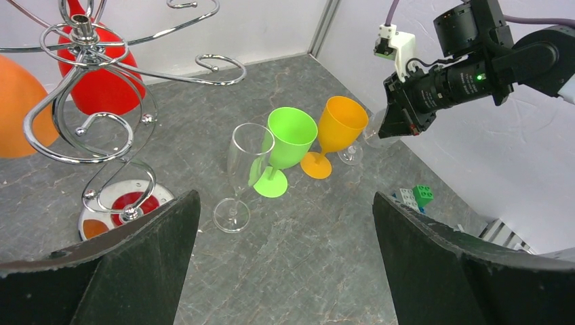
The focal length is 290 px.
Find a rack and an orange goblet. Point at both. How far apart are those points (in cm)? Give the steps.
Rack: at (85, 45), depth ~ 22.0 cm
Orange goblet: at (336, 128), depth ~ 52.7 cm
Offset in the image plane ~ 23.9 cm
Depth offset = 52.7 - 22.0 = 30.7 cm
Straight-line distance = sqrt(offset in the image plane**2 + depth offset**2) = sqrt(23.9**2 + 30.7**2) = 38.9 cm
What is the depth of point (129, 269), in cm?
8.2
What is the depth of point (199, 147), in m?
0.595
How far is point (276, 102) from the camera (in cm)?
74.9
